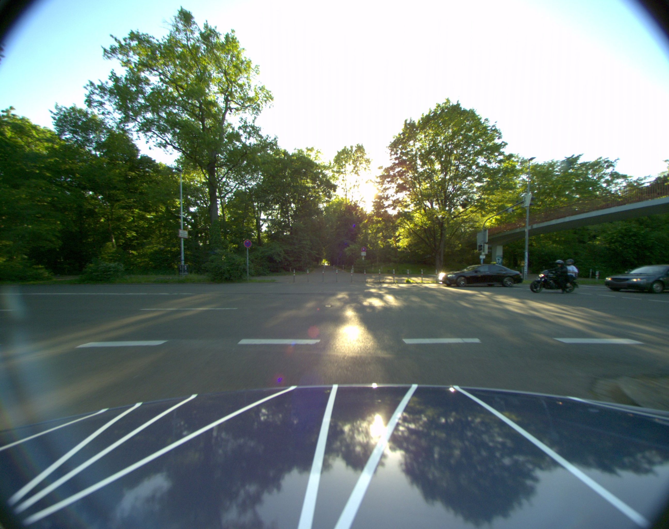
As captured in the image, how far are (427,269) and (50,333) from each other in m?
30.6

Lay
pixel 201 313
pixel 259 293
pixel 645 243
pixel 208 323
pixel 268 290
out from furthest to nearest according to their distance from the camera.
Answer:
pixel 645 243, pixel 268 290, pixel 259 293, pixel 201 313, pixel 208 323

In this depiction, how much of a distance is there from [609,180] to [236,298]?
231 ft

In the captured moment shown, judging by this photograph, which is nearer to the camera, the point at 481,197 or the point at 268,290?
the point at 268,290

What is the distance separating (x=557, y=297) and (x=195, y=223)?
103ft

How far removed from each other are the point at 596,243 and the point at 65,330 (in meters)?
37.0

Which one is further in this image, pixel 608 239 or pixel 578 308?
pixel 608 239

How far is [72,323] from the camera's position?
6.25 meters

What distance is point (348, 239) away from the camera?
38.5 metres

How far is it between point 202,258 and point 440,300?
2417cm

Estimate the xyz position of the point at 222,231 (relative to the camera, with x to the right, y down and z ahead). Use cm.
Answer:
(-1233, -383, 2560)

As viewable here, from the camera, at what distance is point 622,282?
1176 centimetres

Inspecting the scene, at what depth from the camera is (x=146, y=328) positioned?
19.3ft

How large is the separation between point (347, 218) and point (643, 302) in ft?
122

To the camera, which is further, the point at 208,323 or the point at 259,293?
the point at 259,293

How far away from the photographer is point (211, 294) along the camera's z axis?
11.1 m

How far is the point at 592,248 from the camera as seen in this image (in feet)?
76.9

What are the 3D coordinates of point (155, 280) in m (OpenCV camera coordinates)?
(-13.50, 0.96, 17.57)

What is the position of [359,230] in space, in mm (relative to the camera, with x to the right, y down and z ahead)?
(4206, -6519, 42115)

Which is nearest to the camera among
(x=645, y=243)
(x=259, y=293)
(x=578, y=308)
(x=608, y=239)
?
(x=578, y=308)

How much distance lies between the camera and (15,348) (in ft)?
14.8

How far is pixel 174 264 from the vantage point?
87.8 feet

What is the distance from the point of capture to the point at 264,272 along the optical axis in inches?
954
